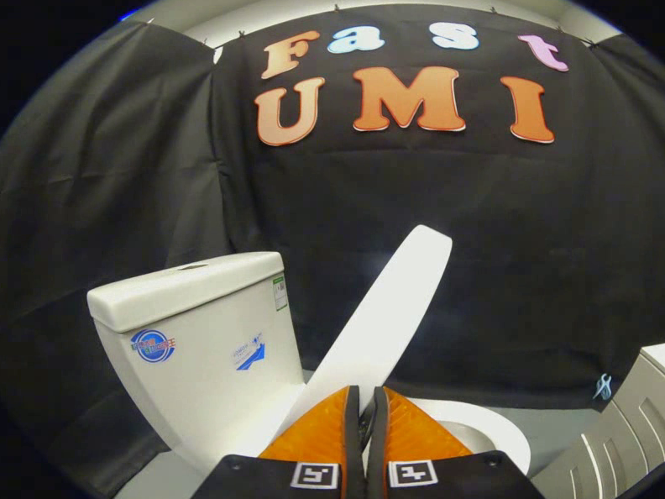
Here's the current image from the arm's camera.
Prompt: For this image, determine the depth of the surface at <511, 170>. (in cm)
Response: The z-distance from the camera to the surface at <511, 170> is 84.5 cm.

Prompt: Determine the distance from the tank @ <197, 335> to the surface at <283, 367>. (in cm)
Response: The tank @ <197, 335> and the surface at <283, 367> sit about 30.1 cm from each other.

Prompt: How far is the surface at <298, 203> from where the picture was taken in cm?
Response: The surface at <298, 203> lies at roughly 131.7 cm from the camera.

Prompt: The surface at <343, 273> and the surface at <511, 170>: distance in cm?
Response: From the surface at <343, 273> to the surface at <511, 170> it is 92.9 cm.

